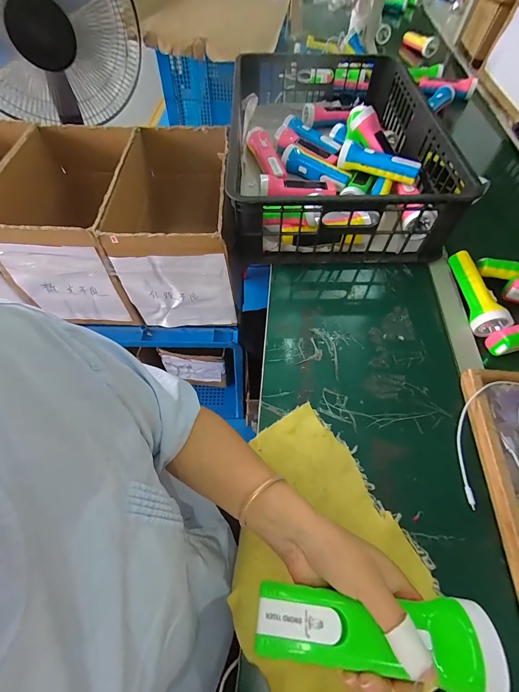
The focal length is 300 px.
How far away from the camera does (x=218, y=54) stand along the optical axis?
3.415 ft

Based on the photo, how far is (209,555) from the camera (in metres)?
0.35

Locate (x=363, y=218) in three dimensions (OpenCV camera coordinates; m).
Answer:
(0.191, -0.234, 0.556)

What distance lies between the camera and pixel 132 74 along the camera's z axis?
743mm

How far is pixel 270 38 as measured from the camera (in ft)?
3.47

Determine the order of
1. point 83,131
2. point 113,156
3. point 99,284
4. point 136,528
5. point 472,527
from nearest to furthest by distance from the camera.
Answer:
1. point 136,528
2. point 472,527
3. point 99,284
4. point 83,131
5. point 113,156

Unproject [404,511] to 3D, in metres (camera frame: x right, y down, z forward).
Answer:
(0.173, 0.198, 0.364)

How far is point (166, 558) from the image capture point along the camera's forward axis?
25.1 centimetres

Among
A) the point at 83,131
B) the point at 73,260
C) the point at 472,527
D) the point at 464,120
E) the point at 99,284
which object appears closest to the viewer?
the point at 472,527

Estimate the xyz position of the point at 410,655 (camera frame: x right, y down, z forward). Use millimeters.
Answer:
(94, 194, 190)

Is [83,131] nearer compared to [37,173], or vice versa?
[83,131]

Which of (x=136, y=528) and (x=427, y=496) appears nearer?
(x=136, y=528)

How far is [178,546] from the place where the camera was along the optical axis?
26.7cm

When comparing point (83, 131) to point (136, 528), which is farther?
point (83, 131)

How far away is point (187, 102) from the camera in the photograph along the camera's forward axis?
4.260 feet

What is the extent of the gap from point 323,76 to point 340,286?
2.378 feet

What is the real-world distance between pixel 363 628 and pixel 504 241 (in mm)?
978

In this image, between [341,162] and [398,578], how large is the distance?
0.70 m

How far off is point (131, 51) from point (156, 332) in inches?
25.40

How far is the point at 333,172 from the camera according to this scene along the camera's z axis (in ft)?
2.15

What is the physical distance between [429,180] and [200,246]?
47.2cm

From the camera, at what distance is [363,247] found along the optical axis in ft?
1.91

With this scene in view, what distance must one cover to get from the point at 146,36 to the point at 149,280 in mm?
1016
